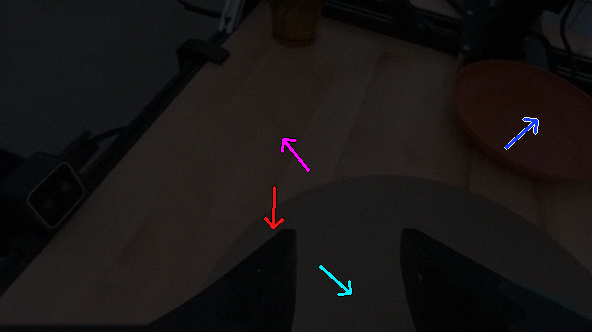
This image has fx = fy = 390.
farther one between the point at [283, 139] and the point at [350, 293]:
point at [283, 139]
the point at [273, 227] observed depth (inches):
13
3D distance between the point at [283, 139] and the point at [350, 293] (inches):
7
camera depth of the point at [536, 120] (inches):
18
